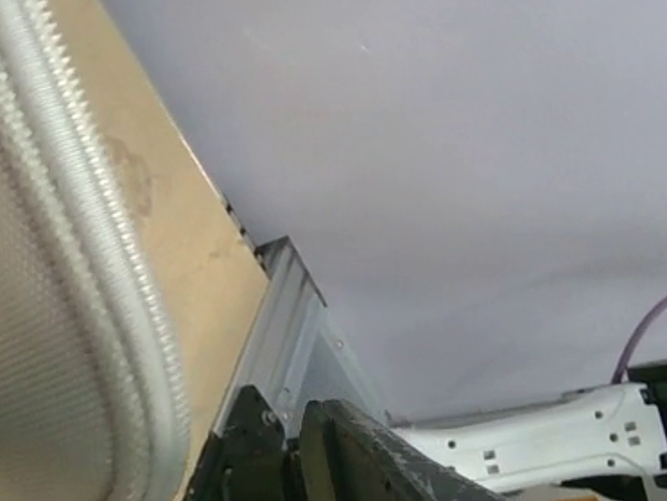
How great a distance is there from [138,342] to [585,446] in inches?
21.00

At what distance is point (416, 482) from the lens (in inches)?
4.20

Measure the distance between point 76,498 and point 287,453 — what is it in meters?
0.505

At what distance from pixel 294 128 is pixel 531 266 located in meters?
0.267

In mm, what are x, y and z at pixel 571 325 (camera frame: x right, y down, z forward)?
(234, 78, 835)

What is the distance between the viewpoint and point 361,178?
77.6 centimetres

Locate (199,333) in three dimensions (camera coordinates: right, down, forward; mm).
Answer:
(-117, 72, 662)

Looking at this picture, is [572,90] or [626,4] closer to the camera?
[626,4]

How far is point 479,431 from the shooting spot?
0.585 metres

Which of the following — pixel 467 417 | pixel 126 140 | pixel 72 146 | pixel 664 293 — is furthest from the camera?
pixel 467 417

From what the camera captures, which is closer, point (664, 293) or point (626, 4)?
point (626, 4)

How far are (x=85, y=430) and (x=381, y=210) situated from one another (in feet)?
2.261

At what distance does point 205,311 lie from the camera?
0.679 m

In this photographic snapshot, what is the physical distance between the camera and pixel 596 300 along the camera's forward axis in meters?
0.810

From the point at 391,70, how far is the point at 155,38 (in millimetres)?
222

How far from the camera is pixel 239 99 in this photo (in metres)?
0.748

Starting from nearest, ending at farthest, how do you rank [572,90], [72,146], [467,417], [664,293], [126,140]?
[72,146] < [126,140] < [572,90] < [664,293] < [467,417]

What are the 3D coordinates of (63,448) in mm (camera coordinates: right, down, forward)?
(-44, 32, 119)

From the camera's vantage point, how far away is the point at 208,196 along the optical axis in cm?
73.3

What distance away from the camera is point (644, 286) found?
0.789 m

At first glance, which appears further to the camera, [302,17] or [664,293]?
[664,293]

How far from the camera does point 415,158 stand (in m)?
0.753

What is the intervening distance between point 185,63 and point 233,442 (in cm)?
35.7
